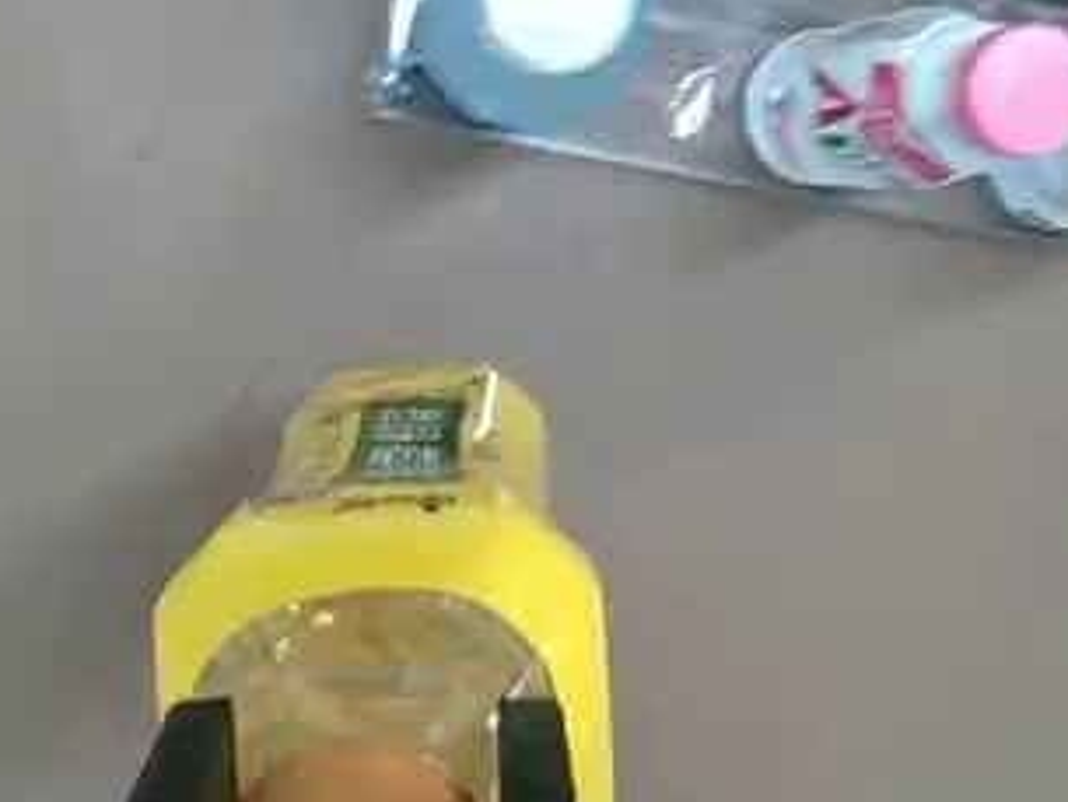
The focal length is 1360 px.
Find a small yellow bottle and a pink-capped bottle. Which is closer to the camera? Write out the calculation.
Small yellow bottle: pixel (400, 590), depth ≈ 17.8 cm
Pink-capped bottle: pixel (922, 96), depth ≈ 42.4 cm
Depths: 17.8 < 42.4
Closer: small yellow bottle
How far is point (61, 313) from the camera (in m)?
0.58
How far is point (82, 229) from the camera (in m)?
0.57
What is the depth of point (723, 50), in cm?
57.8
